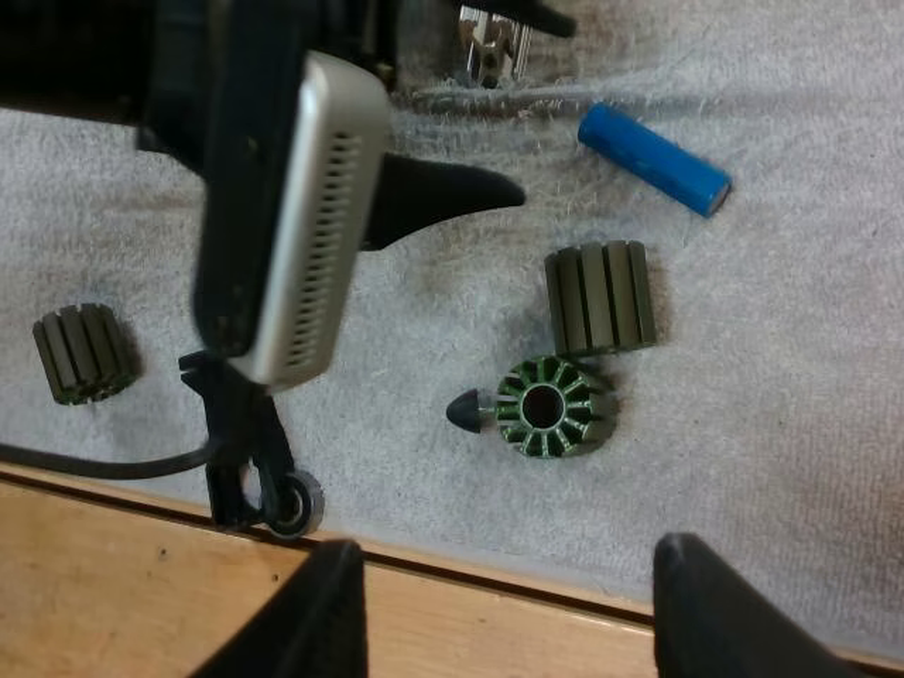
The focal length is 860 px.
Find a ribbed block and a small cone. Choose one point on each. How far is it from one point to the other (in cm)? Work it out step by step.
Ribbed block: pixel (601, 297), depth ≈ 32.5 cm
Small cone: pixel (464, 411), depth ≈ 37.1 cm
Offset across the image ≈ 7.0 cm
Depth offset = 37.1 - 32.5 = 4.6 cm
Straight-line distance = sqrt(offset across the image^2 + depth offset^2) = sqrt(7.0^2 + 4.6^2) = 8.4 cm
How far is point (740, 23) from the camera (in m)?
0.347
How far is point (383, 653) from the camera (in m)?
0.392
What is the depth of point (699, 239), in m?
0.348
